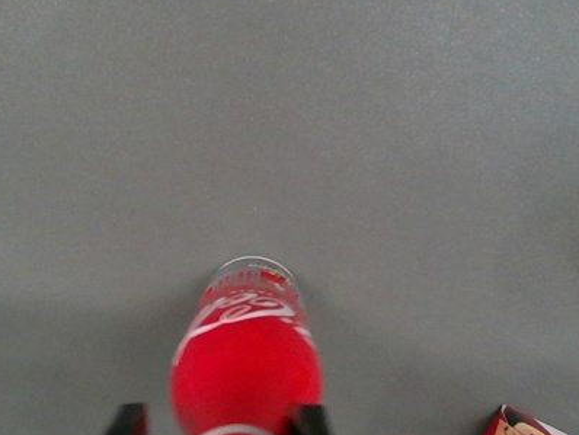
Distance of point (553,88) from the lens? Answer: The camera is 300 millimetres from point (553,88).
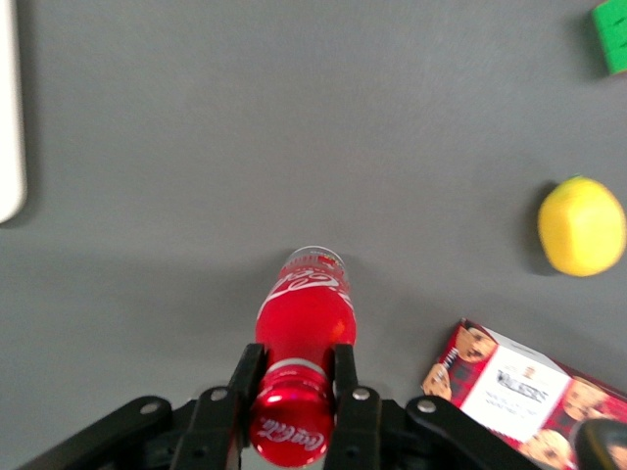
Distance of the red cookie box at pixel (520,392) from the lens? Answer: The camera is 327 millimetres from the red cookie box at pixel (520,392).
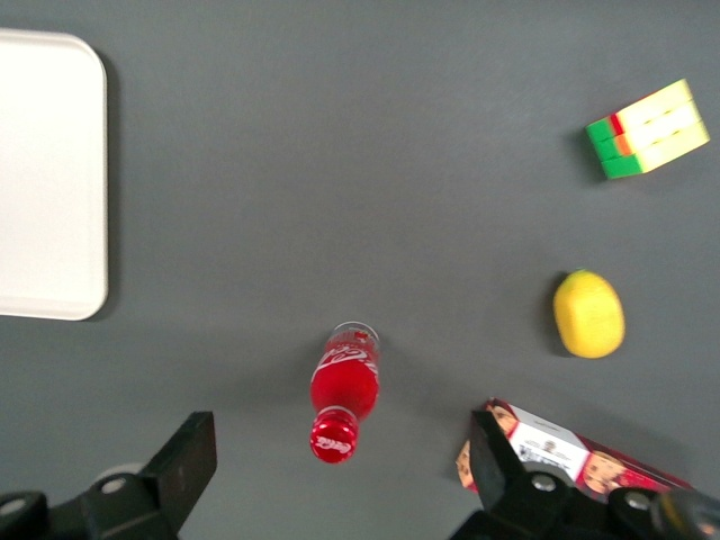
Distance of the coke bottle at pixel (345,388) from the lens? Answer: The camera is 307 millimetres from the coke bottle at pixel (345,388).
